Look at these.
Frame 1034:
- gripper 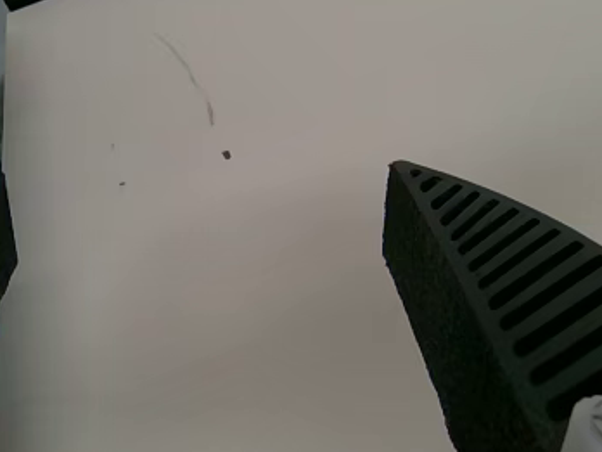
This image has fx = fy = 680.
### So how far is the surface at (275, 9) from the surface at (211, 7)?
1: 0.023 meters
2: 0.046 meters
2

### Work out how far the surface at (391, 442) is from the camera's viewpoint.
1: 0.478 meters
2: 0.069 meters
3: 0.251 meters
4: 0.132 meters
3

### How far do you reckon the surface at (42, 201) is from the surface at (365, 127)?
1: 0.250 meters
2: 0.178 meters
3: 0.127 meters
2

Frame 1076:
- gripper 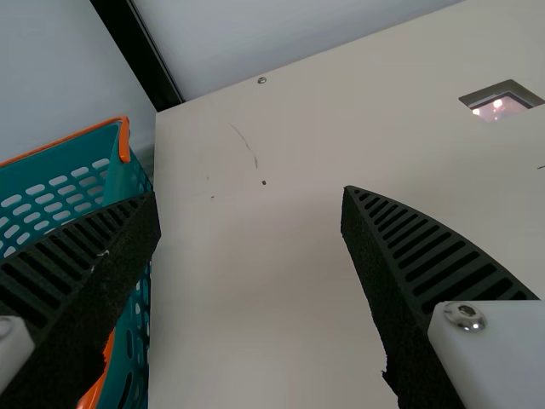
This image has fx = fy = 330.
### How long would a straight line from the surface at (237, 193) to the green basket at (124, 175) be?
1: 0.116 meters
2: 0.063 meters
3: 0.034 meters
1

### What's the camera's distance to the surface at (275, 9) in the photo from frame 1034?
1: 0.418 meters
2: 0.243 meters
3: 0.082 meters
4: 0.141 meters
1

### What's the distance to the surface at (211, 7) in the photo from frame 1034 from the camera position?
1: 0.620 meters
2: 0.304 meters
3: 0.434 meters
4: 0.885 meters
3

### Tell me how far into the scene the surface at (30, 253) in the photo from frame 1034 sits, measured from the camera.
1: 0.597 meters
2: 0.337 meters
2

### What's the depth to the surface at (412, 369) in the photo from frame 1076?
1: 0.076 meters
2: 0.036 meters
1

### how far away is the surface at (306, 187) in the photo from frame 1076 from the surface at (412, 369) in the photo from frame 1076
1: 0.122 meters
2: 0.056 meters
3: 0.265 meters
3

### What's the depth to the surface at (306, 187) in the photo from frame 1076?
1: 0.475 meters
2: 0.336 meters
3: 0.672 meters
2

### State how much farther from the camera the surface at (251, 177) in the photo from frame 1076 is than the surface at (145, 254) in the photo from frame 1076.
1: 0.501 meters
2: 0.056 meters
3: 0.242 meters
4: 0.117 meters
3

